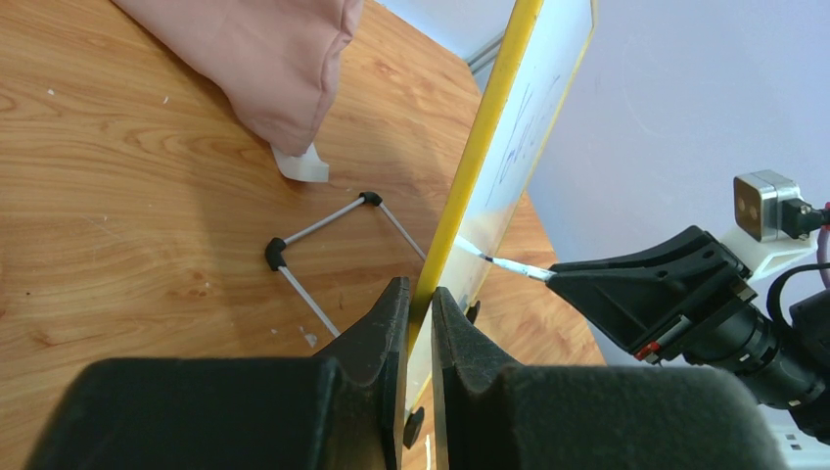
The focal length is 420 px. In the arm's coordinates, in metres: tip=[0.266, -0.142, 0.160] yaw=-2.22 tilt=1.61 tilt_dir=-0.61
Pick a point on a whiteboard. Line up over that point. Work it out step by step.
Whiteboard: at (534, 24)
Going straight down, the gripper lands at: (420, 292)
Gap right in the picture ≈ -0.041 m, after correcting for the viewing angle (in raw pixels, the point is right of the landing spot)
Gap up in the picture ≈ 0.019 m
Picture right, in the arm's axes = (cos(yaw), sin(yaw)) = (cos(-2.22), sin(-2.22)) = (-0.605, -0.797)
Picture up, in the arm's axes = (-sin(yaw), cos(yaw)) = (0.797, -0.605)
Move = gap right × picture right + gap up × picture up = -0.041 × (-0.605, -0.797) + 0.019 × (0.797, -0.605) = (0.040, 0.021) m
Goal = tip + move = (0.266, -0.142) + (0.040, 0.021) = (0.306, -0.121) m
Length of the move = √(0.040² + 0.021²) = 0.045 m
Lined up before moving (within 0.02 m)? 0.045 ≥ 0.02, so no
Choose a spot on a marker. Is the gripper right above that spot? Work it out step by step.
Marker: at (523, 269)
Going straight down, the gripper lands at: (420, 292)
Gap right in the picture ≈ 0.157 m
Gap up in the picture ≈ 0.127 m
Picture right, in the arm's axes = (cos(yaw), sin(yaw)) = (cos(-2.22), sin(-2.22)) = (-0.605, -0.797)
Picture up, in the arm's axes = (-sin(yaw), cos(yaw)) = (0.797, -0.605)
Move = gap right × picture right + gap up × picture up = 0.157 × (-0.605, -0.797) + 0.127 × (0.797, -0.605) = (0.006, -0.202) m
Goal = tip + move = (0.266, -0.142) + (0.006, -0.202) = (0.272, -0.344) m
Length of the move = √(0.006² + (-0.202)²) = 0.202 m
Lined up (within 0.02 m)? 0.202 ≥ 0.02, so no
